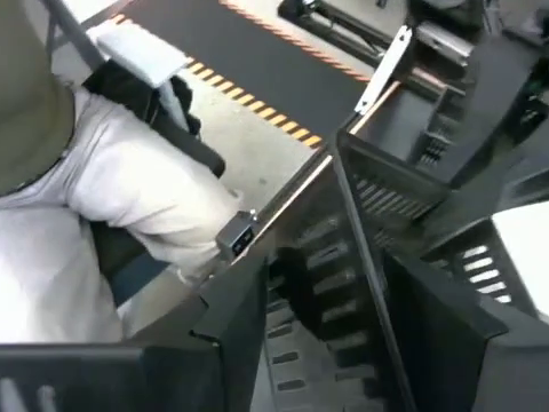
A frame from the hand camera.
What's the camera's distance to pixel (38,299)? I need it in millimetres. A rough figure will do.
678 mm
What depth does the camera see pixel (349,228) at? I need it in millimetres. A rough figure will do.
108 mm
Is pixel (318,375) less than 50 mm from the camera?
No
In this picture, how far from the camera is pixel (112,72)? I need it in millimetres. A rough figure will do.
973 mm
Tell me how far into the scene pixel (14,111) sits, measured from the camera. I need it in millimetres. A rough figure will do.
648 mm
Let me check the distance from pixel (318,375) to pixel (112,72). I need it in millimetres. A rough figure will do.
1035 mm
